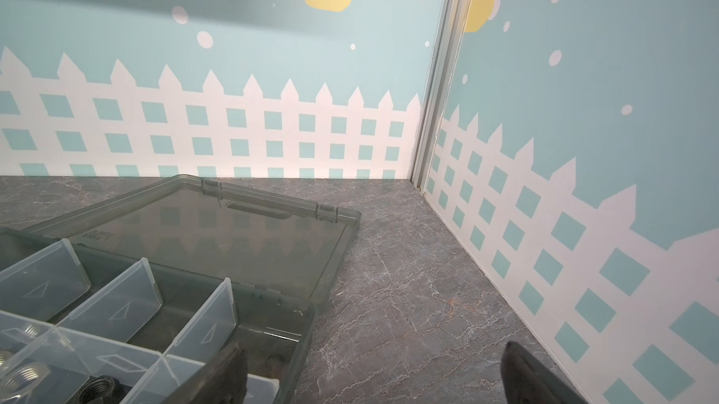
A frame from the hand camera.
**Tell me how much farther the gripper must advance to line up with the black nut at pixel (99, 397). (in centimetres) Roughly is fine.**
4 centimetres

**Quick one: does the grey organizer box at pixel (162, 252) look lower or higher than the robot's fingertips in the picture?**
higher

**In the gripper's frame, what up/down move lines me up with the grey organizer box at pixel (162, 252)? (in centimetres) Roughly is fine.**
8 centimetres down

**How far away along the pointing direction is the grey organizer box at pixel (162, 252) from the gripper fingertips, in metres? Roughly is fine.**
0.19 metres

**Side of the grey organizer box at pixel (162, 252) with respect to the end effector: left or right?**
left

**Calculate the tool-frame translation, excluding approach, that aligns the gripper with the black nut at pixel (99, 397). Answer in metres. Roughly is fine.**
0.18 metres to the left / 0.09 metres down

